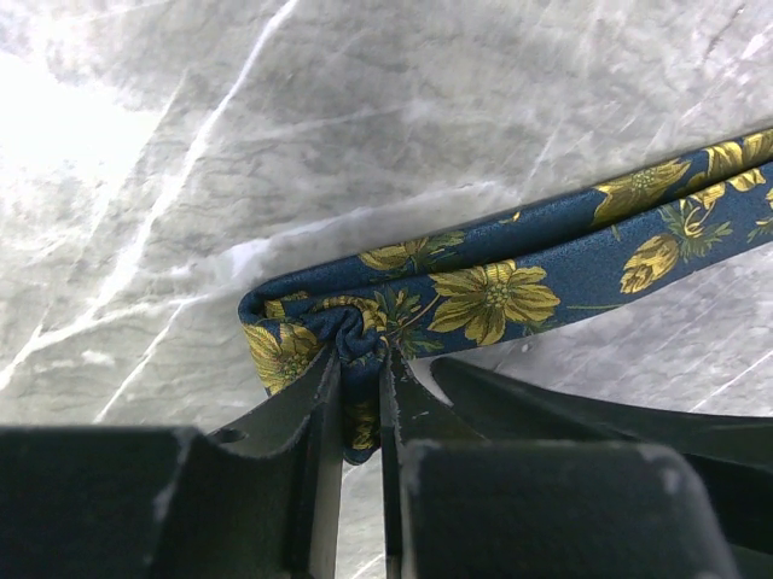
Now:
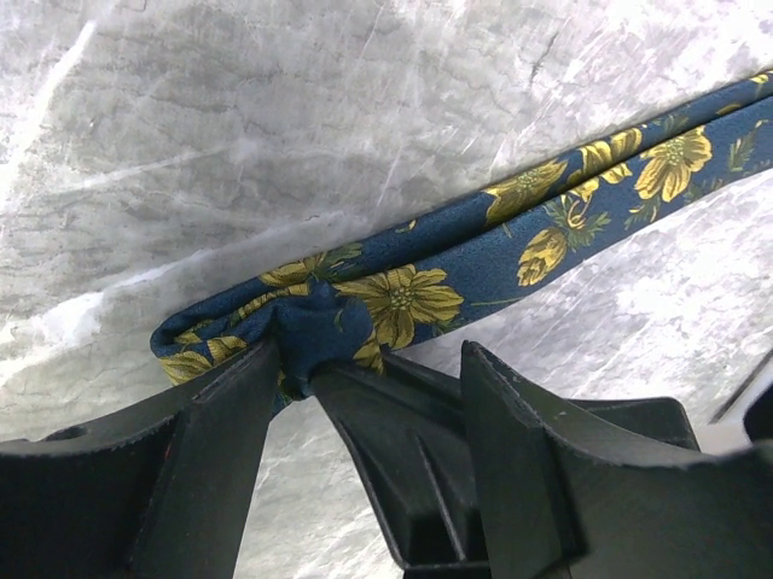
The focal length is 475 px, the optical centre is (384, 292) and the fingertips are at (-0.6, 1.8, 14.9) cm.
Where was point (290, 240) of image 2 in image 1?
[442, 206]
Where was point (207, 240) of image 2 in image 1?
[367, 198]
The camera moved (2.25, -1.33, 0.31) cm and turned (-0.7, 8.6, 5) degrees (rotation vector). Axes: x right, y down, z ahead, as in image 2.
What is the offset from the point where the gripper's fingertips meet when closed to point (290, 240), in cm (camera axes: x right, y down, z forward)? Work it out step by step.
Same point in image 1: (442, 206)
Lens distortion: small
Corrected for the turn = (442, 206) rotated by (0.7, -8.6, -5) degrees = (363, 199)
Disparity in x = 363 - 290 = 73 px
Pixels from centre = 363 - 384 = -21 px
Depth = (focal length * move right - pixels from centre * move ahead) / disparity = (475 * 2.25 - (-21) * 0.31) / 73 = (1068.75 - (-6.51)) / 73 = 1075.26 / 73 = 14.7 cm
Right of the camera = (x - centre x) * depth / focal length = (290 - 384) * 14.7 / 475 = -2.9 cm
Down from the camera = (y - centre y) * depth / focal length = (240 - 292) * 14.7 / 475 = -1.6 cm
From the fingertips = (right, down, depth) - fingertips = (-2.9, -1.6, 14.7) - (-0.6, 1.8, 14.9) = (-2.3, -3.4, -0.2) cm
Would closing now pinch that exact spot? no
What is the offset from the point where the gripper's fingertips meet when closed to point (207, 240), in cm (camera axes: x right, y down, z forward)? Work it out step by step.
Same point in image 1: (367, 198)
Lens distortion: small
Corrected for the turn = (367, 198) rotated by (0.7, -8.6, -5) degrees = (286, 195)
Disparity in x = 286 - 207 = 79 px
Pixels from centre = 286 - 384 = -98 px
Depth = (focal length * move right - pixels from centre * move ahead) / disparity = (475 * 2.25 - (-98) * 0.31) / 79 = (1068.75 - (-30.38)) / 79 = 1099.13 / 79 = 13.9 cm
Right of the camera = (x - centre x) * depth / focal length = (207 - 384) * 13.9 / 475 = -5.2 cm
Down from the camera = (y - centre y) * depth / focal length = (240 - 292) * 13.9 / 475 = -1.5 cm
From the fingertips = (right, down, depth) - fingertips = (-5.2, -1.5, 13.9) - (-0.6, 1.8, 14.9) = (-4.6, -3.3, -1.0) cm
Would closing now pinch that exact spot? no
